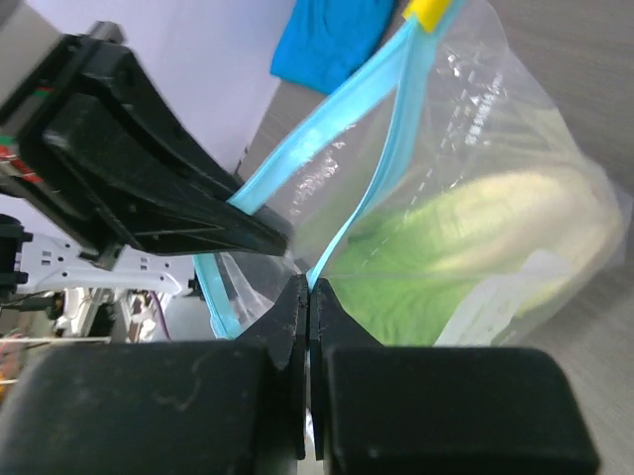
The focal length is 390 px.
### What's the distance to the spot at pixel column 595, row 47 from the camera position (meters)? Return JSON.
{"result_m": 0.348}

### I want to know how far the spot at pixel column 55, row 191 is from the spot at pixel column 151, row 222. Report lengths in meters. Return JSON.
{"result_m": 0.050}

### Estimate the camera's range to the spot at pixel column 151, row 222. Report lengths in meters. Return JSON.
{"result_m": 0.195}

